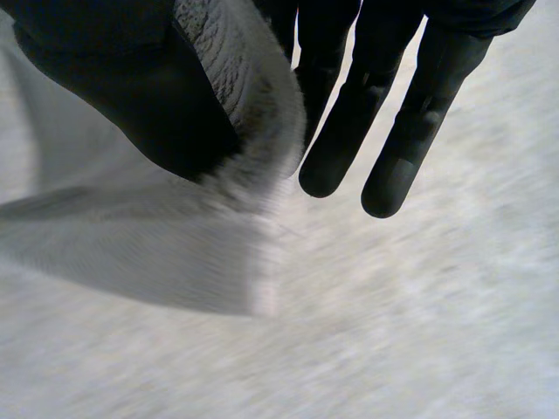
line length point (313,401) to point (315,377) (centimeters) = 4
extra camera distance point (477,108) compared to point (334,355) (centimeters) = 12
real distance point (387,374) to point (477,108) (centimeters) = 56
